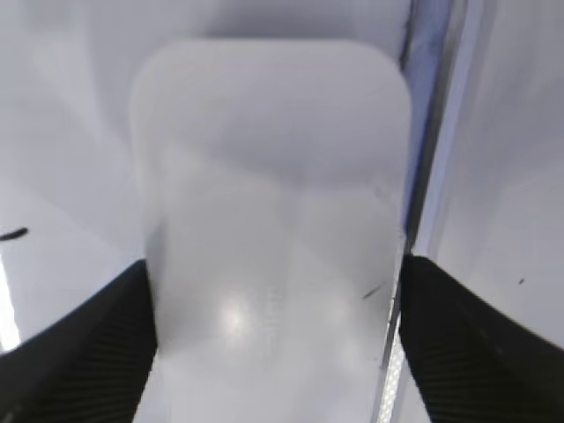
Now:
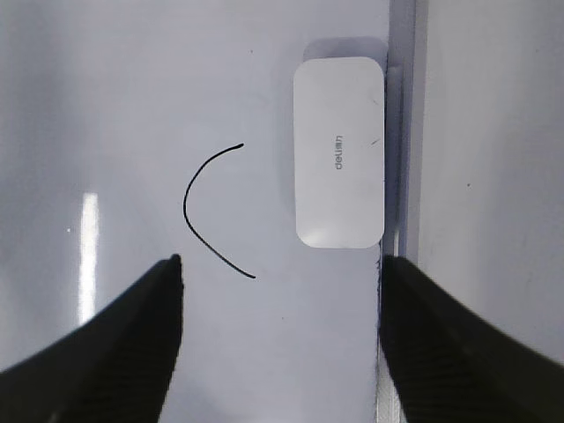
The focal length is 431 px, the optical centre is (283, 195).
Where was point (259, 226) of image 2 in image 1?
hidden
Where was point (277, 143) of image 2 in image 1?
[117, 225]
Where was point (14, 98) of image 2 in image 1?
out of view
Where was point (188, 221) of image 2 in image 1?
out of view
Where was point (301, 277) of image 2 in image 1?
out of view
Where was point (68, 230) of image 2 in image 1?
out of view
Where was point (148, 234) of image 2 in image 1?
out of view
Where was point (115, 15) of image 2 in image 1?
out of view
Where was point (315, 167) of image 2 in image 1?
[214, 342]
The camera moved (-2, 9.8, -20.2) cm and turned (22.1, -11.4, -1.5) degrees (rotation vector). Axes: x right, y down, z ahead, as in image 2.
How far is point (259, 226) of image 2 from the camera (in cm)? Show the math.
Match in image 1: hidden, so can't triangulate
Depth by eye ≈ 33.3 cm
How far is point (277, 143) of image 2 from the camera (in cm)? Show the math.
Match in image 1: (117, 225)
Lens distortion: small
Corrected for the turn = (117, 225) rotated by (-22.1, 11.4, 1.5) degrees = (196, 396)
Parallax in y = 396 - 143 = 253 px
Pixels from centre = 396 - 195 = 201 px
Depth = (focal length * move down - pixels from centre * move ahead) / parallax = (431 * 9.8 - 201 * (-20.2)) / 253 = (4223.8 - (-4060.2)) / 253 = 8284 / 253 = 32.7 cm
